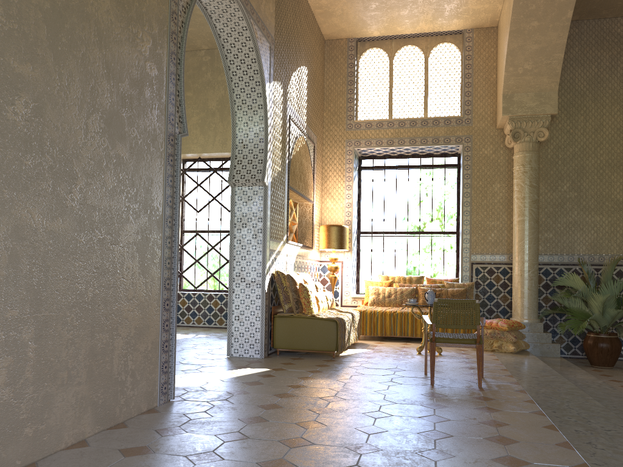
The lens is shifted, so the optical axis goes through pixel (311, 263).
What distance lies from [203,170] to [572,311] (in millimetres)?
10604

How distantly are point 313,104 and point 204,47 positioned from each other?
14.0 feet

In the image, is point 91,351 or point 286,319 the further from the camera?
point 286,319

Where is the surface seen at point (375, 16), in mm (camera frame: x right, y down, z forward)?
(1592, -6128, 13365)

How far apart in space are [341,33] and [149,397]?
1167 cm

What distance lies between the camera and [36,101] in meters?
4.08

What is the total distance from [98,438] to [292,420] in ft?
6.04

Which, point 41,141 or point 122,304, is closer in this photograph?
point 41,141

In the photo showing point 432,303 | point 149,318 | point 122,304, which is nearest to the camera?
point 122,304

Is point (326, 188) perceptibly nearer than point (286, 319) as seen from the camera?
No

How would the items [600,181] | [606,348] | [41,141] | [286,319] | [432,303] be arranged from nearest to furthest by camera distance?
[41,141] < [286,319] < [432,303] < [606,348] < [600,181]

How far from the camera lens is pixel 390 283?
13.7m

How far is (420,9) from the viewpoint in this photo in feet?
42.5

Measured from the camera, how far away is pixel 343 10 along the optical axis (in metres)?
13.1

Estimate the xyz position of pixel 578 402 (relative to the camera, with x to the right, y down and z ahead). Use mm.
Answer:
(3266, 1706, 6595)

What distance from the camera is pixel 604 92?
13156 mm

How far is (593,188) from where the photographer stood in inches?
517

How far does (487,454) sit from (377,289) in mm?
9008

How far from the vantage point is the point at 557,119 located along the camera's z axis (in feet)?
43.9

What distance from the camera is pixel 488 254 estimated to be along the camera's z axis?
13.6 meters

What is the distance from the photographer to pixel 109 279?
504 centimetres

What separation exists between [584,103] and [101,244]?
12.6 meters

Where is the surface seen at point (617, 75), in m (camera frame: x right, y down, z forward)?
(7.45, -4.59, 13.10)
